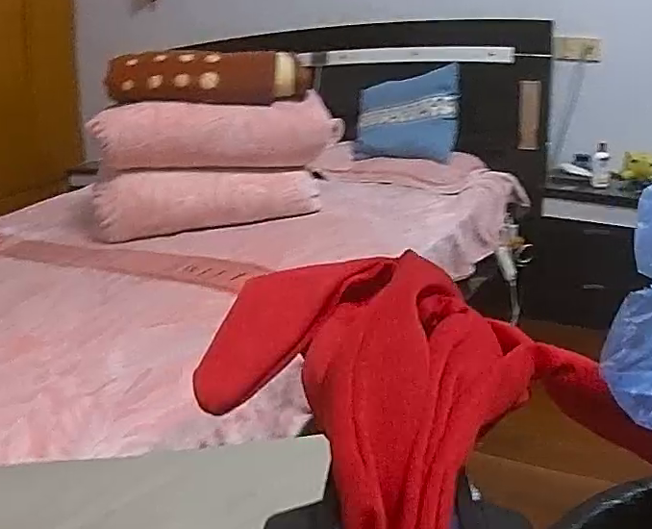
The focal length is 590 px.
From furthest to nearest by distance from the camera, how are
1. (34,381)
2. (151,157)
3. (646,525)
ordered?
(151,157) > (34,381) > (646,525)

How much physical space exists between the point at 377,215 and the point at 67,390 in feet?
3.23

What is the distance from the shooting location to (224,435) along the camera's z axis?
796 millimetres

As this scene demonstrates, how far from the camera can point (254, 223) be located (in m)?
1.54

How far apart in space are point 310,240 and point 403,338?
4.135 ft

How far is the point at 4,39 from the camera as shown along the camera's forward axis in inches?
115.56

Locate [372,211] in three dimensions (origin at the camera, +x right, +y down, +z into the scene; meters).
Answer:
(0.125, -0.146, 1.605)

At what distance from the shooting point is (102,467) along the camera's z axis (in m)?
0.53

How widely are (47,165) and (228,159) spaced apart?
2.44m

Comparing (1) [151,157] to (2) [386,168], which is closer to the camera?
(1) [151,157]

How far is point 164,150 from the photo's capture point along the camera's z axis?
143.3 cm

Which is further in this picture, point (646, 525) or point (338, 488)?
point (646, 525)

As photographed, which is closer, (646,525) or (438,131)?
(646,525)

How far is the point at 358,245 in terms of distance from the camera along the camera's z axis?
4.377ft

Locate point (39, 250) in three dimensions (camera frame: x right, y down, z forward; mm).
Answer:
(-786, -53, 1488)

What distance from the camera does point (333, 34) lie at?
2419mm

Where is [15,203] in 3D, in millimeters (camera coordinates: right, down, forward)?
(-1875, -401, 3206)

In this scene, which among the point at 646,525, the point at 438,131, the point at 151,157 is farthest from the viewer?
the point at 438,131

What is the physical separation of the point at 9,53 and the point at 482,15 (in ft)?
8.68

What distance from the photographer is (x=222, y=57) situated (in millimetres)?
1468

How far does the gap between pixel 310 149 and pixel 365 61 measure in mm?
1007

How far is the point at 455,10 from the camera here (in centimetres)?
214.6

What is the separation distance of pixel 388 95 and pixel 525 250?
0.79 metres
